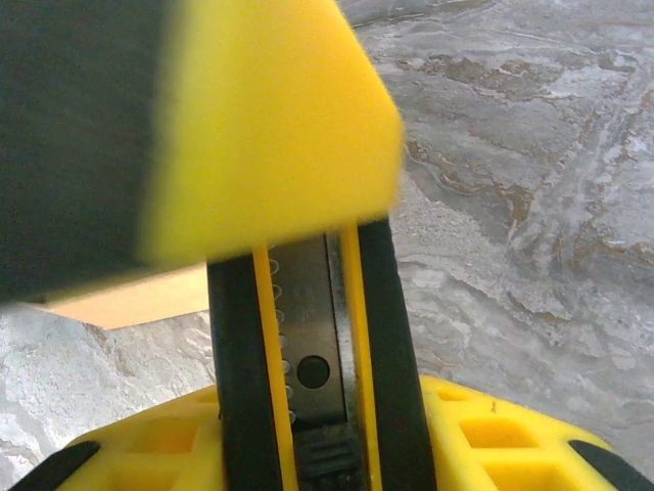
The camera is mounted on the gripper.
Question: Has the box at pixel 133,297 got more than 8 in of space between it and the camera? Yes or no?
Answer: yes

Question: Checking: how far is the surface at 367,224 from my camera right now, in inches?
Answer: 2.5 in

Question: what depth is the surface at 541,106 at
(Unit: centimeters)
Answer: 32.5 cm

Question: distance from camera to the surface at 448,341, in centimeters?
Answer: 27.4 cm

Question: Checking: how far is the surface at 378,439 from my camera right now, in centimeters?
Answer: 6.2 cm

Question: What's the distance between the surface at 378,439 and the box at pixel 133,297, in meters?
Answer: 0.293 m

